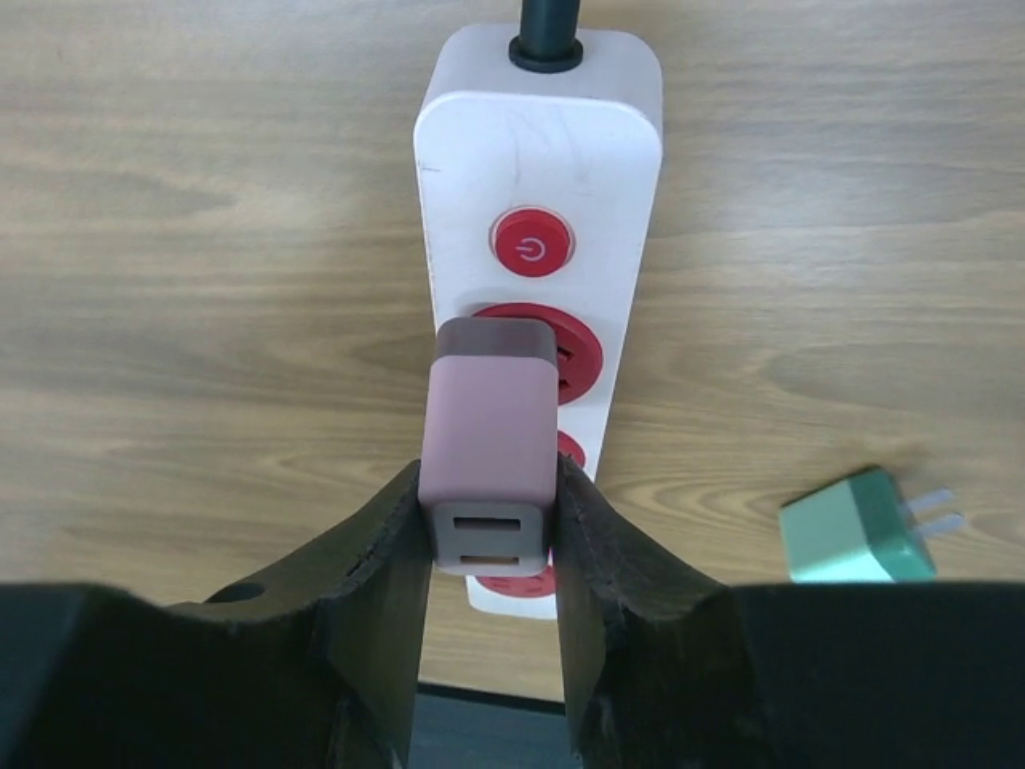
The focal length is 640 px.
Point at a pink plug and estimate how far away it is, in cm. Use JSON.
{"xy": [489, 460], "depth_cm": 12.4}
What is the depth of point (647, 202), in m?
0.117
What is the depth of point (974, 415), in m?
0.224
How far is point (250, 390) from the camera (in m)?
0.281
